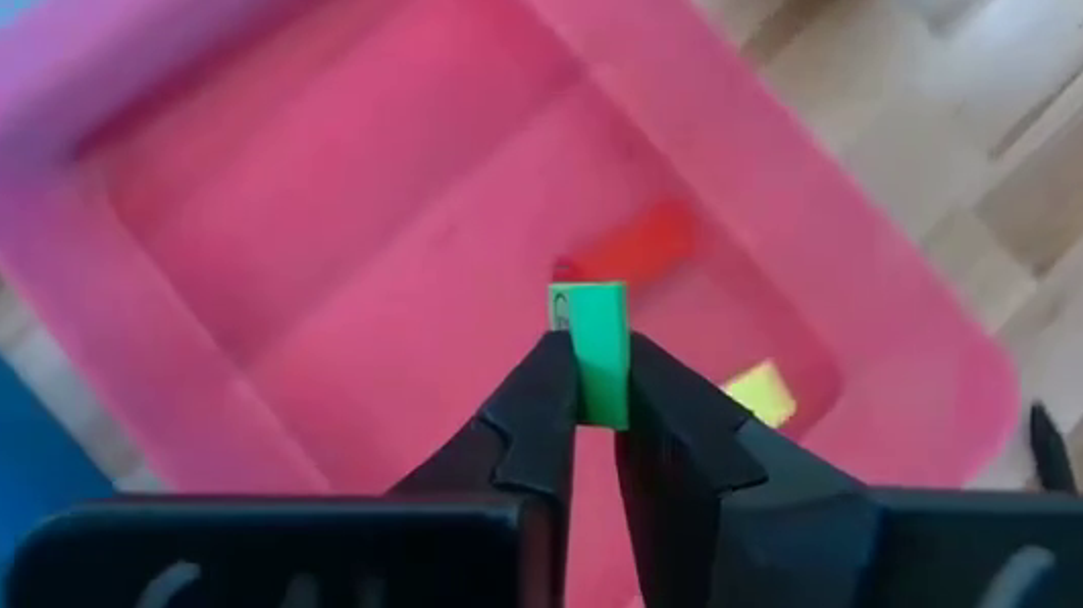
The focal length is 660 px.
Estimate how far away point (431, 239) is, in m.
0.239
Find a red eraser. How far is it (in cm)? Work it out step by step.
Pixel: (629, 245)
Endpoints: (615, 229), (649, 282)
Span in pixels = √((649 − 615)² + (282 − 229)²) = 63 px
Actual span ≈ 2.2 cm
Distance from the camera = focal length × actual span ÷ span in pixels = 660 × 2.2 ÷ 63 = 23.0 cm
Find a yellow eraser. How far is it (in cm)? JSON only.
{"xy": [761, 394], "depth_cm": 23.2}
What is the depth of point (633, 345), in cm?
10.0
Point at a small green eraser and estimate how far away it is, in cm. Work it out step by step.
Pixel: (590, 337)
Endpoints: (589, 282), (589, 423)
Span in pixels = 423 − 282 = 141 px
Actual span ≈ 2.1 cm
Distance from the camera = focal length × actual span ÷ span in pixels = 660 × 2.1 ÷ 141 = 9.8 cm
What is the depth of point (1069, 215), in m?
0.261
